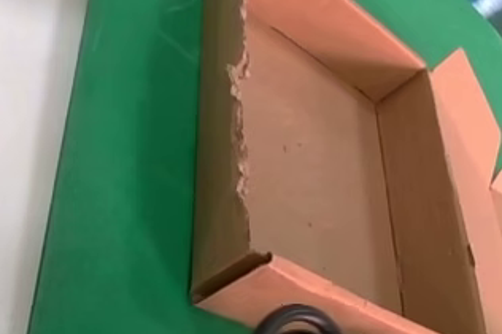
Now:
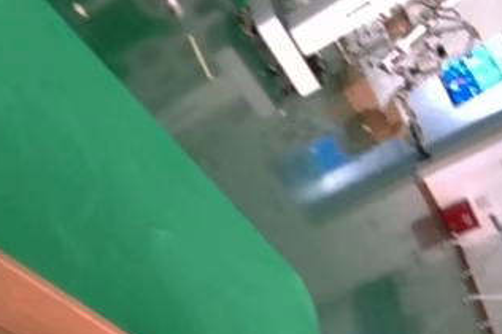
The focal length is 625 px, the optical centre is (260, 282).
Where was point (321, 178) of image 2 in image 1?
[479, 0]
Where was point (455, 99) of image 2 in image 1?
out of view
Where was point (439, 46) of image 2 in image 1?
out of view
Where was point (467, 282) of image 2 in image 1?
out of view
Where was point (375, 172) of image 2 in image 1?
out of view
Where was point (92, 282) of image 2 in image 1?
hidden
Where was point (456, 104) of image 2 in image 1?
out of view
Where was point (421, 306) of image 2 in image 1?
out of view
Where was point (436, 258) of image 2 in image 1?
out of view
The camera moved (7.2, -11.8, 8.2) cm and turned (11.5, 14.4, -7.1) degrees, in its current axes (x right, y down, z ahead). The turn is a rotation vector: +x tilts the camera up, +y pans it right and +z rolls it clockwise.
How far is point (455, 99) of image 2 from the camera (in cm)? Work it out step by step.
Match in image 1: out of view, so can't triangulate
Depth by eye ≈ 582.7 cm
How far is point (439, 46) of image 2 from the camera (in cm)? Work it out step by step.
Match in image 1: out of view, so can't triangulate
Depth by eye ≈ 549.9 cm
